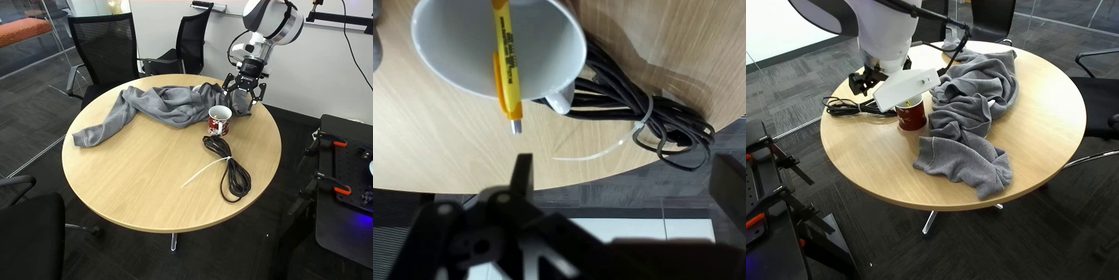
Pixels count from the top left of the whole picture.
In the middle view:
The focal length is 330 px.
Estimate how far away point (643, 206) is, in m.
3.195
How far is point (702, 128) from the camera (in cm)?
38.1
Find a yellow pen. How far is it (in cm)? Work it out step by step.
Position in the image: (507, 51)
Edge pixels: (493, 59), (515, 56)
Size in the image = sqrt((515 - 493)^2 + (59 - 56)^2) = 22 px
Physical size: about 1.4 cm
Distance from the camera = focal length * physical size / size in the image = 330 * 1.4 / 22 = 21.0 cm
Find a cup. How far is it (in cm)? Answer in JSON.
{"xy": [459, 42], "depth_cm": 20.1}
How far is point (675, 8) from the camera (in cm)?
26.1
